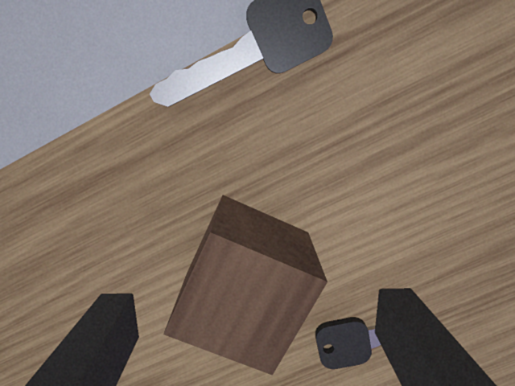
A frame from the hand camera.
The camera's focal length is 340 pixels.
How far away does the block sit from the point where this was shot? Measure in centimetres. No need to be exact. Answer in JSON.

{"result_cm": 8}

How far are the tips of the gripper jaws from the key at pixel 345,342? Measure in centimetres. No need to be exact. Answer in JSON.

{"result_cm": 5}

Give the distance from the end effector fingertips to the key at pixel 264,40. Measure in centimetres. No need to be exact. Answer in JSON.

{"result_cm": 7}

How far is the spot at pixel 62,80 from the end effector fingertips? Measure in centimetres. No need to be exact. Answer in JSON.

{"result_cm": 9}

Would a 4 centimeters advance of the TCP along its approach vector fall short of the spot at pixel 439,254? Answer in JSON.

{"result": false}

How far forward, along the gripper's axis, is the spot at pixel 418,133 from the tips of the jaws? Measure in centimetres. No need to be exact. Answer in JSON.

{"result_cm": 3}

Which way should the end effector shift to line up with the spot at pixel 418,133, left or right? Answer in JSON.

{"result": "right"}

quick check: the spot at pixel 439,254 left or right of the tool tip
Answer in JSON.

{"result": "right"}

